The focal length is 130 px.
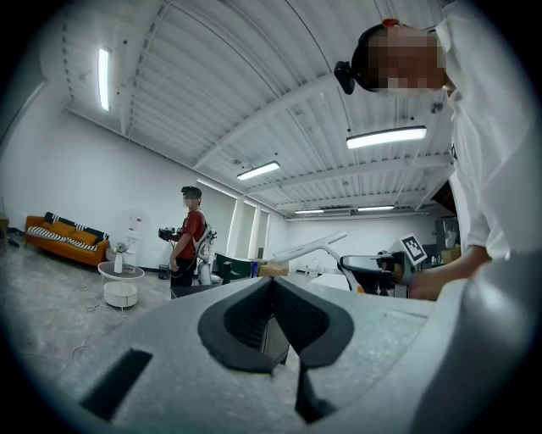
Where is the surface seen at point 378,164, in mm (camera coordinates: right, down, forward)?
(2282, -1048, 2142)

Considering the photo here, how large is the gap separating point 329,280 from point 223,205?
366.9 cm

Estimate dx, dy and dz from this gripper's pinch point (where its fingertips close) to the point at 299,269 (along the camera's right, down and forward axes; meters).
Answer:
(1.303, 2.520, 5.526)

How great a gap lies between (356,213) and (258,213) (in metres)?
4.002

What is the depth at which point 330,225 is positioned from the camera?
4977 millimetres

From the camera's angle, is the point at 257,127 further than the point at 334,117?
Yes

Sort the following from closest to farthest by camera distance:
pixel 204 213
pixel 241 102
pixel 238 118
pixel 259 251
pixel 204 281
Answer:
1. pixel 204 281
2. pixel 241 102
3. pixel 238 118
4. pixel 204 213
5. pixel 259 251

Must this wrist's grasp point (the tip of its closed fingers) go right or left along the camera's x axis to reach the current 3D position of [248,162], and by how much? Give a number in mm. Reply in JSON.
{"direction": "left", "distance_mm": 517}

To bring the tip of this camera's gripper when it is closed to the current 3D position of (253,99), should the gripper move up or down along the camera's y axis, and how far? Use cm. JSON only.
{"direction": "up", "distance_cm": 166.3}

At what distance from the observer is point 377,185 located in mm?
2973

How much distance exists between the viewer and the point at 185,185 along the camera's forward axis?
3.050m

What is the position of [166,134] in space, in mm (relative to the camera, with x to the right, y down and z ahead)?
(-2249, -1715, 2014)

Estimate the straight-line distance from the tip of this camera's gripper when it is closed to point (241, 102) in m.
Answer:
2.203

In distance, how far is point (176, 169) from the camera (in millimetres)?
2836

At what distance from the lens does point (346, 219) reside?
4.744 meters

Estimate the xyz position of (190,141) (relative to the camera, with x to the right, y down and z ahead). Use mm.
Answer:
(-1746, -1591, 2291)

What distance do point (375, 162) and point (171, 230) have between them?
371.5 centimetres

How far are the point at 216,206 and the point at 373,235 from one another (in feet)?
18.806

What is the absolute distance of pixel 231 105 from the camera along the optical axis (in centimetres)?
152.8

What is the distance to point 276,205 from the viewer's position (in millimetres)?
5421

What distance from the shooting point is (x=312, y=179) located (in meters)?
3.051

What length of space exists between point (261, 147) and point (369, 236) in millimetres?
4865

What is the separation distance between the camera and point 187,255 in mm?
1132

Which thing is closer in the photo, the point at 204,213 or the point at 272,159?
the point at 272,159

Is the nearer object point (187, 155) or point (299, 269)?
point (187, 155)

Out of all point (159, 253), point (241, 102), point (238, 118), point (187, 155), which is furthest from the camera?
point (187, 155)

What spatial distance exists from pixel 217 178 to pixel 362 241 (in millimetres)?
5597
